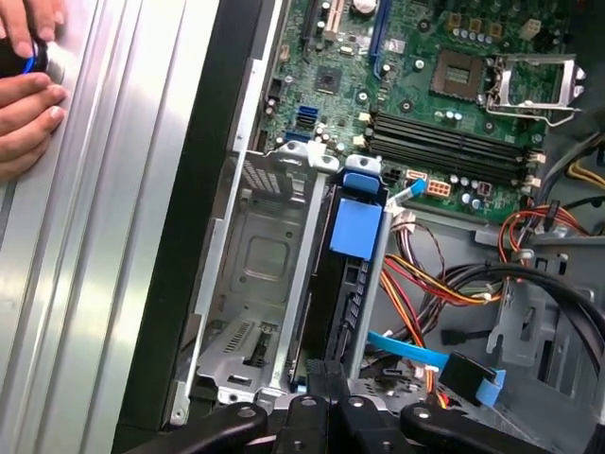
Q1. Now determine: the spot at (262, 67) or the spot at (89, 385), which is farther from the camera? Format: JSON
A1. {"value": "spot at (89, 385)"}

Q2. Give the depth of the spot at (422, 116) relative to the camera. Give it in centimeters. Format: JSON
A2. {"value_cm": 33.0}

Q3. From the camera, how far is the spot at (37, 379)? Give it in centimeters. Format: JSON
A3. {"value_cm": 33.8}

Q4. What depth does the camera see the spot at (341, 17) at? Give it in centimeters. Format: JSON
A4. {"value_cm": 33.1}

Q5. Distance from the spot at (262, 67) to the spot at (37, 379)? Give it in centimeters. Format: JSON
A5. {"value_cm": 34.8}

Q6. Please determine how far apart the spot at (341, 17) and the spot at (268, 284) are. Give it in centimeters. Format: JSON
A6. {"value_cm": 24.7}

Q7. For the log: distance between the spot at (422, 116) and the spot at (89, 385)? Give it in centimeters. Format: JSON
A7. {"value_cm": 38.7}

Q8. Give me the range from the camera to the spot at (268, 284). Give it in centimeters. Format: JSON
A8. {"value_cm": 33.7}

